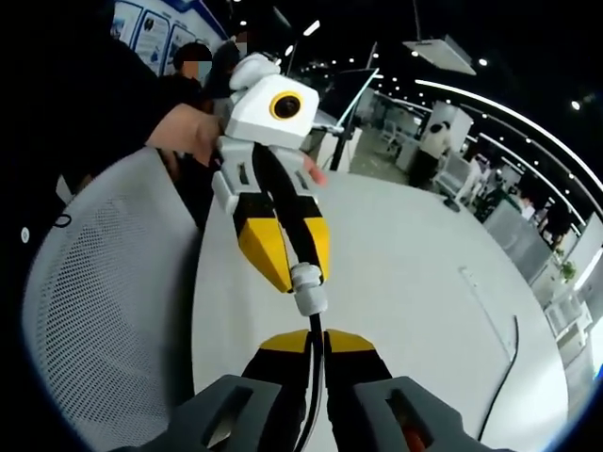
the spot at (x=355, y=188) z-depth = 23 inches
the spot at (x=462, y=117) z-depth = 126 inches
the spot at (x=159, y=354) z-depth = 6 inches
